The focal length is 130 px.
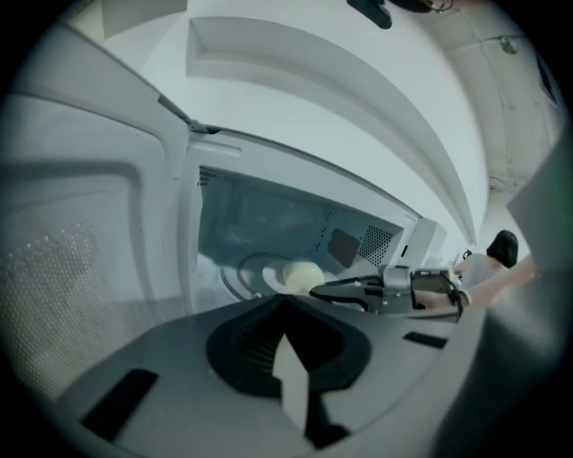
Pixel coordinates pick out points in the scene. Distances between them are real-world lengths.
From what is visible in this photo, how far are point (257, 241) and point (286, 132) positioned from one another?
0.367 meters

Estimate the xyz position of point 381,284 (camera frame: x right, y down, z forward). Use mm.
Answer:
(125, 73, 148)

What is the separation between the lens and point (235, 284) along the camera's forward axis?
21.6 cm

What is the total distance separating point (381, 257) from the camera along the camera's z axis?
0.680 ft

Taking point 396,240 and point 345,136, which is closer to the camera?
point 396,240

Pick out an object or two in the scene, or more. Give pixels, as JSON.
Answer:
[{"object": "food", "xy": [303, 275]}]

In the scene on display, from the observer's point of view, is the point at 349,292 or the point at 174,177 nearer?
the point at 174,177

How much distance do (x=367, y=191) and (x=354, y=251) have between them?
17.3cm

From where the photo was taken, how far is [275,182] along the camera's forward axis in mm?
110

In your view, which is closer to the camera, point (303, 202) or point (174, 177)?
point (174, 177)

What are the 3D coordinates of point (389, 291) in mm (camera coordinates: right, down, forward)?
(126, 76, 133)

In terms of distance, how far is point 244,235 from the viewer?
36.7 centimetres

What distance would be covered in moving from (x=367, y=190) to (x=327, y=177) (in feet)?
0.175

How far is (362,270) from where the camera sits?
241 millimetres

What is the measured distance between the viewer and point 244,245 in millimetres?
355

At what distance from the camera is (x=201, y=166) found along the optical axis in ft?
0.311

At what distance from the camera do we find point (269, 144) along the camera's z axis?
0.325ft

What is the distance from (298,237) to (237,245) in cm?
17.9
